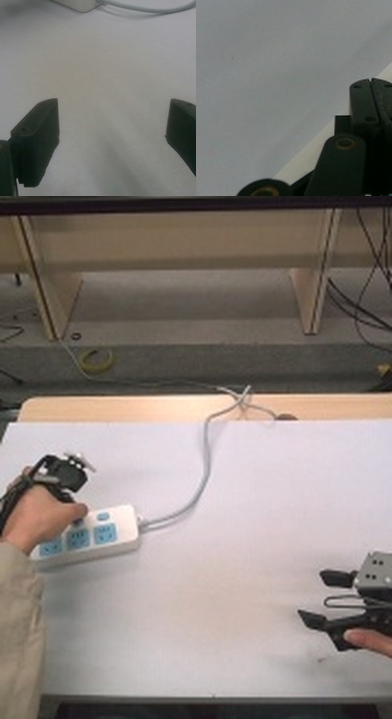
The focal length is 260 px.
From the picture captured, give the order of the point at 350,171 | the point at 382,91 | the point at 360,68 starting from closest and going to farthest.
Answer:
the point at 350,171
the point at 382,91
the point at 360,68

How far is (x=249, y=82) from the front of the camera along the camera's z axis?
6.36 inches

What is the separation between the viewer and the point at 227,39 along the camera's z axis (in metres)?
0.167

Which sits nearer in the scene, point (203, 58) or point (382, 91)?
point (382, 91)

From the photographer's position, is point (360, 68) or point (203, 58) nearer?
point (360, 68)

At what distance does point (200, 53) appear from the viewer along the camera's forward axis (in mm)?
173

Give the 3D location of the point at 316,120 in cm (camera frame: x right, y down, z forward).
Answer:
(1.3, 1.3, 14.7)

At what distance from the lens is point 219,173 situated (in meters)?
0.166

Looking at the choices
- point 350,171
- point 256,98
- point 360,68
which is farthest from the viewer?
point 256,98

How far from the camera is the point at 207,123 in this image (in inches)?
6.69

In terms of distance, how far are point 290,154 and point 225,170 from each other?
0.132 ft

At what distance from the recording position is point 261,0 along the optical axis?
161 mm

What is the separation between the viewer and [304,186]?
2.55 inches

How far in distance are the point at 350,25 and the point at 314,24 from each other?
0.021 m

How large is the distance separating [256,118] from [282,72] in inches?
1.19

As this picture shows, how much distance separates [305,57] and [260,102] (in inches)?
1.48

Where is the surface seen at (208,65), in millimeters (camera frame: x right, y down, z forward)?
(-50, -20, 171)

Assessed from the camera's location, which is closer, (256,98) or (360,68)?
(360,68)

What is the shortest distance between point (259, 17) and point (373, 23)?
0.068m

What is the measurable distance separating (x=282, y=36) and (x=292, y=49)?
1.0 centimetres

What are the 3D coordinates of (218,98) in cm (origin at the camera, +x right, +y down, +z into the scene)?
(-4.4, 0.0, 16.8)

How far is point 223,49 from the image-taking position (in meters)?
0.168

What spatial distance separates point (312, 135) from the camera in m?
0.148
